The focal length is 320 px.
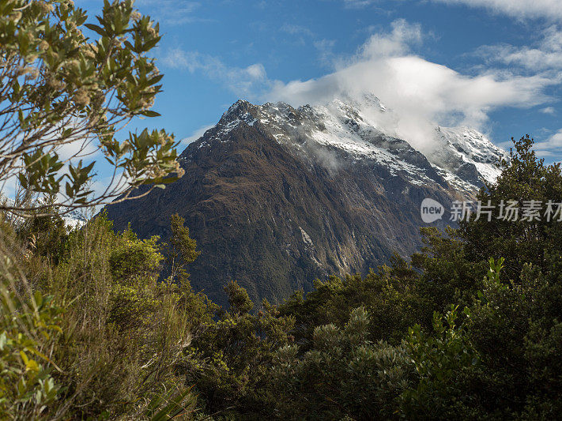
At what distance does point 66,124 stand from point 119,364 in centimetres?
334

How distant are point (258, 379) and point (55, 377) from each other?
15697mm

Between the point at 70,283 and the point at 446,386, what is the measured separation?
5.90 m

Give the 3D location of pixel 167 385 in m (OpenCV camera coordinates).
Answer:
(-2.25, 3.47, 6.27)

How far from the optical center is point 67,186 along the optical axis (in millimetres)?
2497

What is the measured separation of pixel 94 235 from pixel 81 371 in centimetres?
302

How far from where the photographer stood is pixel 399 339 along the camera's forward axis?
11.0m

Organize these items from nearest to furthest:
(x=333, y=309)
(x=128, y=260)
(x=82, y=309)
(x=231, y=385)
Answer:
(x=82, y=309)
(x=128, y=260)
(x=231, y=385)
(x=333, y=309)

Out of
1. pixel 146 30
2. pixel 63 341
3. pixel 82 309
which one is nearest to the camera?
pixel 146 30

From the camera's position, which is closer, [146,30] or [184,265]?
[146,30]

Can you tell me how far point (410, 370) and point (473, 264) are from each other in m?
7.35

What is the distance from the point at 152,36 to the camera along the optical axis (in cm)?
267

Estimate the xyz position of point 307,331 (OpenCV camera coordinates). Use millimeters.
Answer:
(2130, 9939, 25990)

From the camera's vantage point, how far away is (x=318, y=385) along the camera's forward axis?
21.4 ft

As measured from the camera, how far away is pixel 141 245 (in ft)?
29.3

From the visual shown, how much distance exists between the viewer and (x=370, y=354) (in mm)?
5912

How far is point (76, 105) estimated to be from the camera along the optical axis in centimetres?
259

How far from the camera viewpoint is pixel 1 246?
224cm

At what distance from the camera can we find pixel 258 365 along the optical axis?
1809 centimetres

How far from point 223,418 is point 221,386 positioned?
1377 mm

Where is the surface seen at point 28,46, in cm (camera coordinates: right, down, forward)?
(-178, -115, 222)

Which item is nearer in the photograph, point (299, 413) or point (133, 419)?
point (133, 419)

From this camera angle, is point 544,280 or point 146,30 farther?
point 544,280
